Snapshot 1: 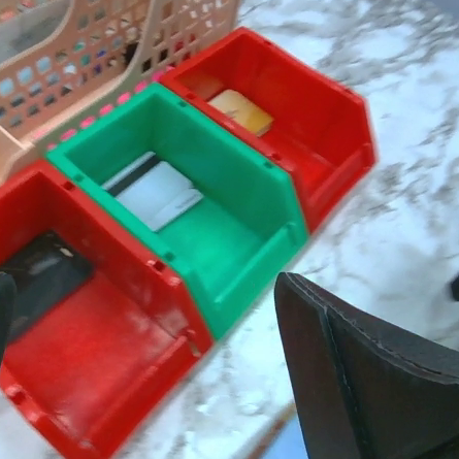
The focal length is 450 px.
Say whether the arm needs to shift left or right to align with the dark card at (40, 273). left
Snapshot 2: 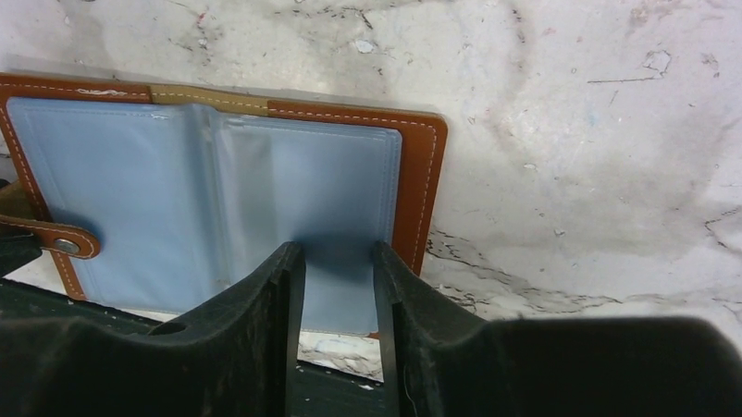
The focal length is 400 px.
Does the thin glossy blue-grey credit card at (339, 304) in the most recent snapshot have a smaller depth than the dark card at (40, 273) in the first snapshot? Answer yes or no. yes
